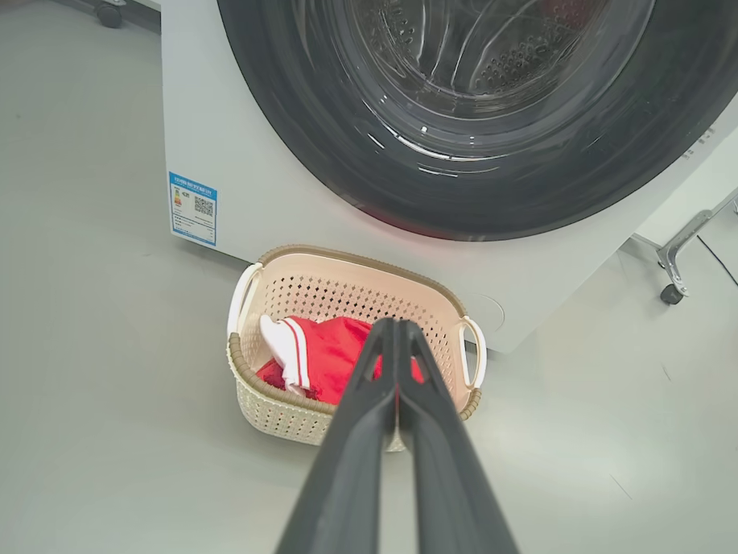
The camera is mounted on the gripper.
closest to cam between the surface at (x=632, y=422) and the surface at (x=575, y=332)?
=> the surface at (x=632, y=422)
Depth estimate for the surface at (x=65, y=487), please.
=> 0.381 m
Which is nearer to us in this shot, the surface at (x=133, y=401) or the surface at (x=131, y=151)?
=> the surface at (x=133, y=401)
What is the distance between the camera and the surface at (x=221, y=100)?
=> 0.452 m
